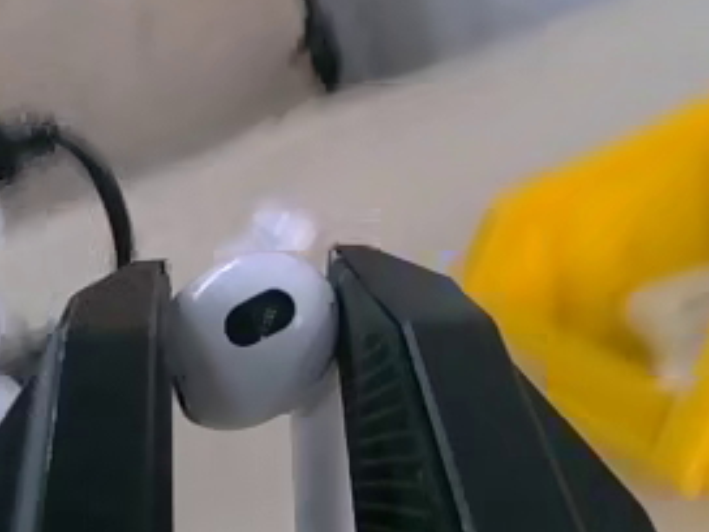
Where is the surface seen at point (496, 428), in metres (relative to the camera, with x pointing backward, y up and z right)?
(-0.071, -0.011, 0.009)

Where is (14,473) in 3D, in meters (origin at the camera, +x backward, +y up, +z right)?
(-0.066, -0.014, -0.022)

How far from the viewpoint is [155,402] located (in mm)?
71

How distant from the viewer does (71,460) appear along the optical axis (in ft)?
0.215

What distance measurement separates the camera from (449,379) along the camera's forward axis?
74 millimetres

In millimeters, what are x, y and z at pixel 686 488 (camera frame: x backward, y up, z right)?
(-350, -70, 104)

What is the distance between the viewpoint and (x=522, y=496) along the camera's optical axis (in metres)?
0.066

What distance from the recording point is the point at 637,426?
1.208 feet

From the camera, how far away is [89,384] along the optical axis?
2.81 inches

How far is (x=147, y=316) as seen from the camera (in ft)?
0.264

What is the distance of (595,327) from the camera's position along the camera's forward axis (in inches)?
17.87

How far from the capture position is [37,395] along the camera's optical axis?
7.2 cm
